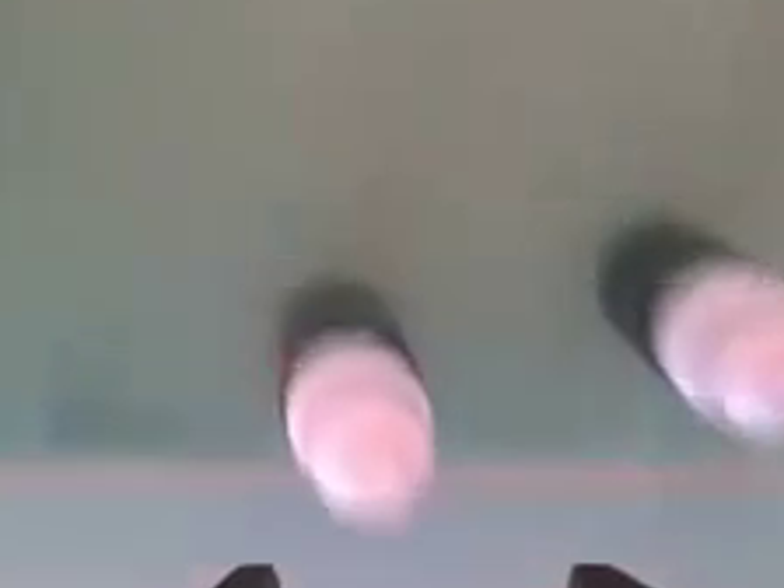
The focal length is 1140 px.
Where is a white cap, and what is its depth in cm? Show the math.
Pixel: (358, 407)
Opposite edges: (288, 432), (432, 432)
Size in pixels = 432 - 288 = 144 px
Physical size ≈ 1.7 cm
Distance from the camera = focal length * physical size / size in pixels = 1140 * 1.7 / 144 = 13.5 cm
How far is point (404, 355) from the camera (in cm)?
16.9
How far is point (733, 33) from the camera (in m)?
0.153
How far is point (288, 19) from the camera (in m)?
0.150
